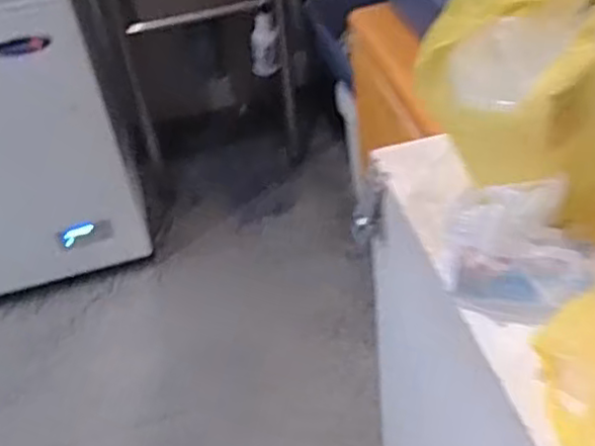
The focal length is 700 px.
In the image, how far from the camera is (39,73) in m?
1.573

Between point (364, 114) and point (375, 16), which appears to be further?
point (364, 114)

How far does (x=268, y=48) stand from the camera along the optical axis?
6.013 ft

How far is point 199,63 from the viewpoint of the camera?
2063 mm

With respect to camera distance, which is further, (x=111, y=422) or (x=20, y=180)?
(x=20, y=180)

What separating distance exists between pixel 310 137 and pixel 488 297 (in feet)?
5.138

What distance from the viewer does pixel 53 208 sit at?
70.85 inches

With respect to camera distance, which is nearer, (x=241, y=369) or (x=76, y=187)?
(x=241, y=369)

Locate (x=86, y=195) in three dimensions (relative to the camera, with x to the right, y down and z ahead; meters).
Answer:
(-0.531, -0.069, 1.772)

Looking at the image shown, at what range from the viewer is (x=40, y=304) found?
183.9 cm

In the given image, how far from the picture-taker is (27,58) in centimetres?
154.7

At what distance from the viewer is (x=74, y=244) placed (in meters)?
1.795

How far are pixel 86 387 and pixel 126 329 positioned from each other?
0.585 feet

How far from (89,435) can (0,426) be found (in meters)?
0.223

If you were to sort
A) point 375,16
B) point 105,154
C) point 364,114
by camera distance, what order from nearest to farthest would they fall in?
point 375,16, point 364,114, point 105,154

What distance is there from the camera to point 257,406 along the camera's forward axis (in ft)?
4.999

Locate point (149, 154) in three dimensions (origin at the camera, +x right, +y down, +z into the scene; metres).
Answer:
(-0.422, -0.196, 2.005)

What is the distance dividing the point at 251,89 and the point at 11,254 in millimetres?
896

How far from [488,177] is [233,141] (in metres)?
1.645

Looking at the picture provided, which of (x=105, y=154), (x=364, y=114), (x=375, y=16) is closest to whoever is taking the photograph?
(x=375, y=16)

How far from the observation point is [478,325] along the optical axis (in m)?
0.677

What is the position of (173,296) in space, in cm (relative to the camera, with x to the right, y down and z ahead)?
(-31.4, 18.7, 178.0)

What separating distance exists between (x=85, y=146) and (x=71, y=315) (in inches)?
17.28
